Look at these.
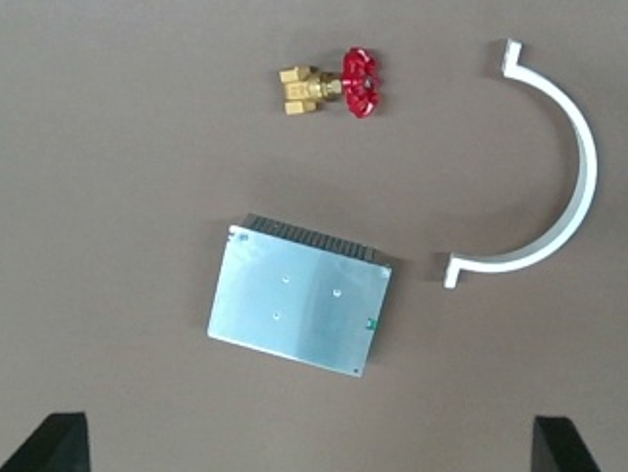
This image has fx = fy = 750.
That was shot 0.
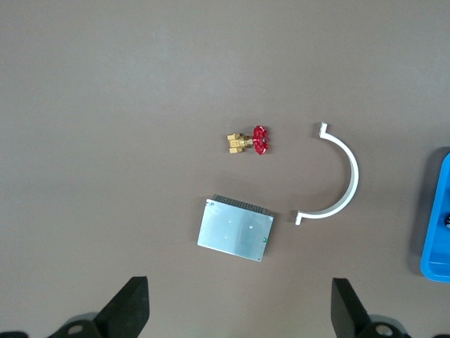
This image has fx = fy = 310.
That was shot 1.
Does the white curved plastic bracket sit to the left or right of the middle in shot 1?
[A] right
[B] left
[A] right
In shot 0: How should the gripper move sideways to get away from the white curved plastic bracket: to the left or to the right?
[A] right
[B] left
[B] left
